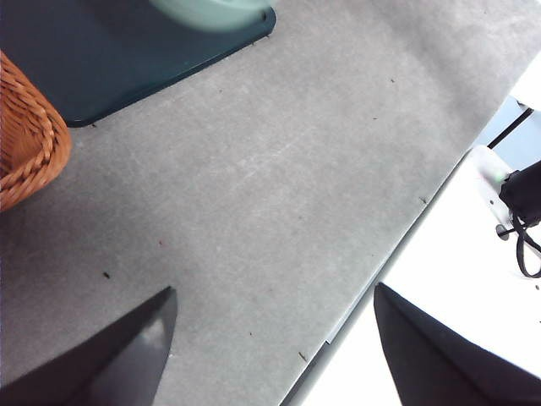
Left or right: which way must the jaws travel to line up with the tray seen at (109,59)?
It's left for the tray seen at (109,59).
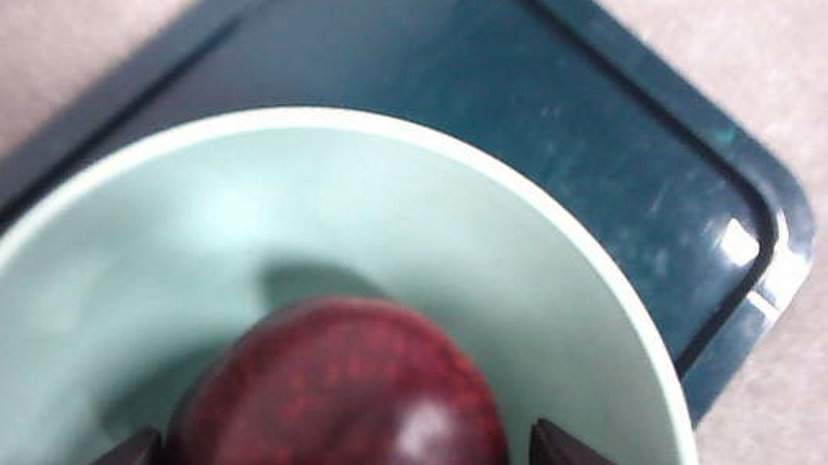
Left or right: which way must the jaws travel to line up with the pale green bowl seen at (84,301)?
It's left for the pale green bowl seen at (84,301).
